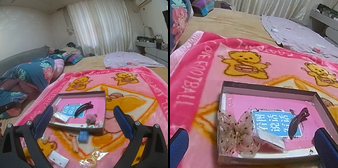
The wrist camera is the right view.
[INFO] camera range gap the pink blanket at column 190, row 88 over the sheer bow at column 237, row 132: 109 mm.
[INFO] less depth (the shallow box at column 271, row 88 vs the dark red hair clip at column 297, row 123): The dark red hair clip.
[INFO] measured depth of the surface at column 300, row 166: 286 mm.
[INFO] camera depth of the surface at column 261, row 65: 627 mm.
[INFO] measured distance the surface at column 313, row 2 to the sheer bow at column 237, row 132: 3172 mm.
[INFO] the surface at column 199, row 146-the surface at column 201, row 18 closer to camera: The surface at column 199, row 146.
